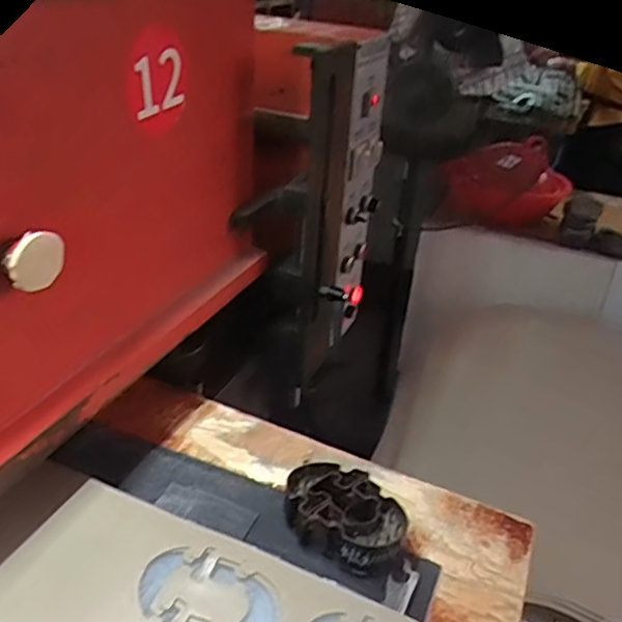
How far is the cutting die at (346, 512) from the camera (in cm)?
64.2
